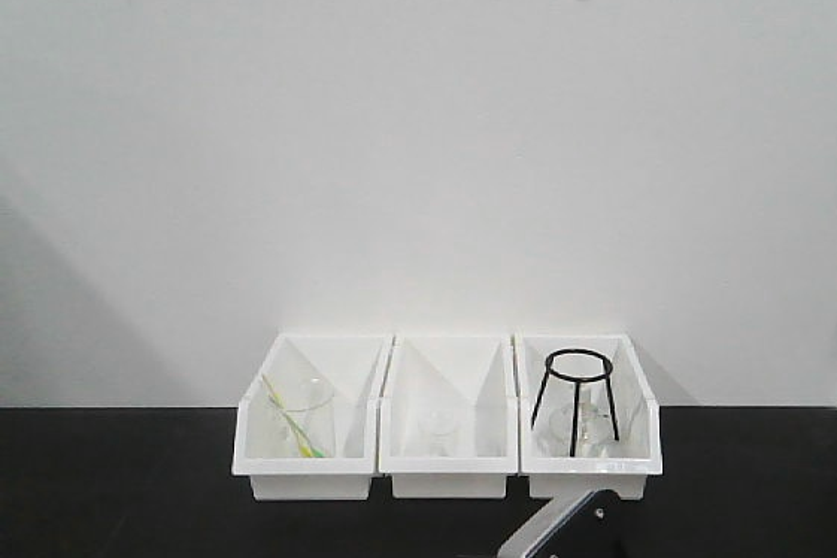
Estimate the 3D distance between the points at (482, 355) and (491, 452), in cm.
13.5
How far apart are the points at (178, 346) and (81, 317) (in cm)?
12.8
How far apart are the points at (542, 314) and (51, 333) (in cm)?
66.0
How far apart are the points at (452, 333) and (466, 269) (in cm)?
9.0
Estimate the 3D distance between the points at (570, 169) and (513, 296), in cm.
17.8
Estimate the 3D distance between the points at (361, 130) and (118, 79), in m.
0.287
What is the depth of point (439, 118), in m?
0.877
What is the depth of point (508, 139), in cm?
88.9
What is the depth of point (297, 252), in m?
0.941
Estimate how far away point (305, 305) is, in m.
0.971
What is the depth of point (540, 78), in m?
0.859
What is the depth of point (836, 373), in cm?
101.9
